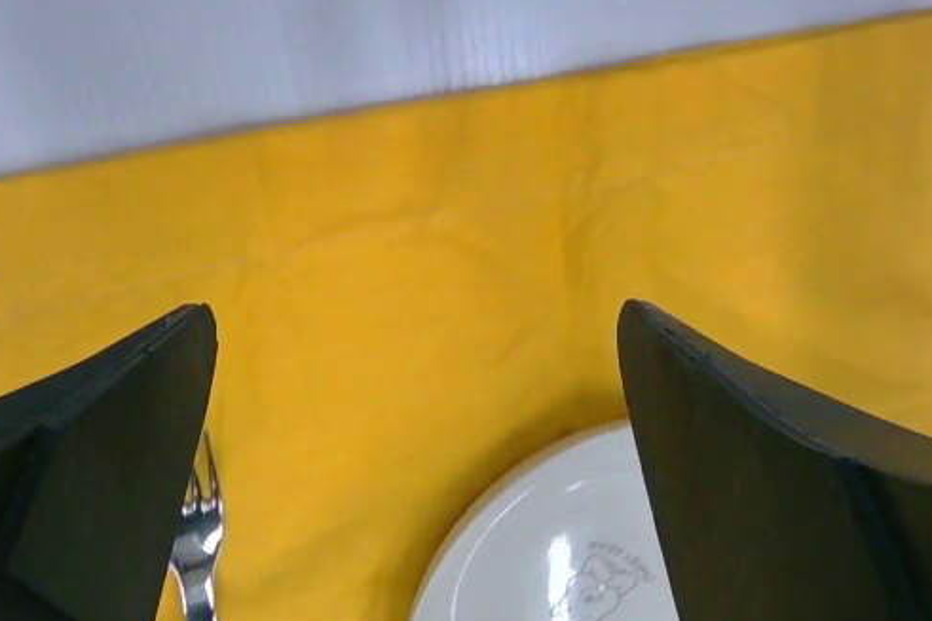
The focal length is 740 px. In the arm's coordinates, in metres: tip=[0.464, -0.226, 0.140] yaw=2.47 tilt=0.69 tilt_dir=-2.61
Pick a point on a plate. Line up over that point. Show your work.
Plate: pixel (547, 582)
Where the gripper would land: (325, 206)
Error right in the image ≈ 0.093 m
Error up in the image ≈ -0.178 m
Image right, in the arm's axes = (cos(yaw), sin(yaw)) = (cos(2.47), sin(2.47)) = (-0.783, 0.622)
Image up, in the arm's axes = (-sin(yaw), cos(yaw)) = (-0.622, -0.783)
Move = error right × image right + error up × image up = 0.093 × (-0.783, 0.622) + (-0.178) × (-0.622, -0.783) = (0.038, 0.197) m
New position = tip + move = (0.464, -0.226) + (0.038, 0.197) = (0.502, -0.029) m
Distance to move = √(0.038² + 0.197²) = 0.201 m
Already lined up (within 0.02 m)? 0.201 ≥ 0.02, so no
